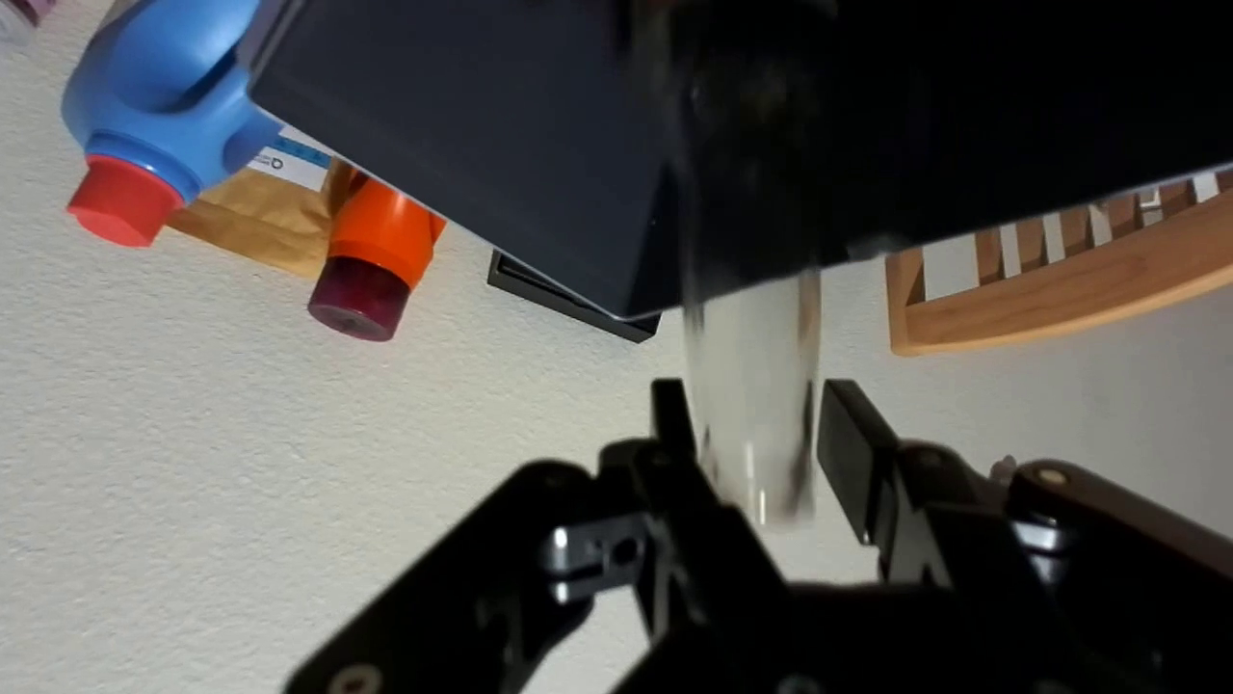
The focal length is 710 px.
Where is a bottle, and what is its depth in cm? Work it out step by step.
Position in the image: (387, 232)
Endpoints: (331, 243), (416, 283)
Apparent size = sqrt((416 - 331)**2 + (283 - 243)**2) = 94 px
Real size ~ 7.2 cm
Depth = focal length * real size / apparent size = 710 * 7.2 / 94 = 54.4 cm
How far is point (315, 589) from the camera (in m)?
0.649
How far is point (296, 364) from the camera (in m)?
0.684
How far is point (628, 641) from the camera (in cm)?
78.2
